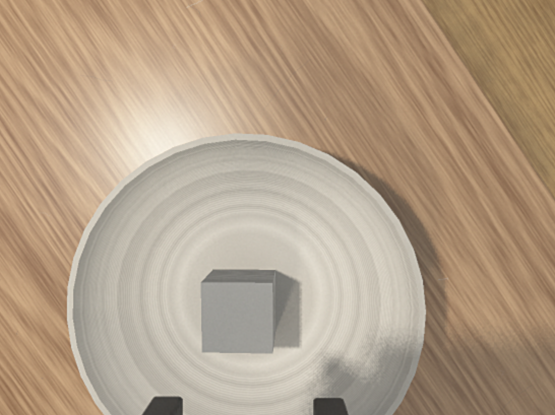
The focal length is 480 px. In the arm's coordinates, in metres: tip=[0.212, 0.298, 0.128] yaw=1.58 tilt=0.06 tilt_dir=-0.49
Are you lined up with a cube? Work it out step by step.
Cube: at (238, 312)
Where the gripper would land: (267, 315)
Offset right in the image ≈ -0.015 m
Offset up in the image ≈ 0.002 m
Image right, in the arm's axes = (cos(yaw), sin(yaw)) = (cos(1.58), sin(1.58)) = (-0.009, 1.000)
Image up, in the arm's axes = (-sin(yaw), cos(yaw)) = (-1.000, -0.009)
Move = offset right * image right + offset up * image up = -0.015 * (-0.009, 1.000) + 0.002 * (-1.000, -0.009) = (-0.002, -0.015) m
Goal = tip + move = (0.212, 0.298) + (-0.002, -0.015) = (0.210, 0.283) m
Length of the move = sqrt((-0.002)^2 + (-0.015)^2) = 0.015 m
Lined up (within 0.02 m)? 0.015 < 0.02, so yes
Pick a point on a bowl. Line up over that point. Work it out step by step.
Bowl: at (246, 224)
Where the gripper would land: (267, 315)
Offset right in the image ≈ -0.014 m
Offset up in the image ≈ 0.042 m
Image right, in the arm's axes = (cos(yaw), sin(yaw)) = (cos(1.58), sin(1.58)) = (-0.009, 1.000)
Image up, in the arm's axes = (-sin(yaw), cos(yaw)) = (-1.000, -0.009)
Move = offset right * image right + offset up * image up = -0.014 * (-0.009, 1.000) + 0.042 * (-1.000, -0.009) = (-0.042, -0.014) m
Goal = tip + move = (0.212, 0.298) + (-0.042, -0.014) = (0.170, 0.284) m
Length of the move = sqrt((-0.042)^2 + (-0.014)^2) = 0.044 m
Lined up already (within 0.02 m)? 0.044 >= 0.02, so no
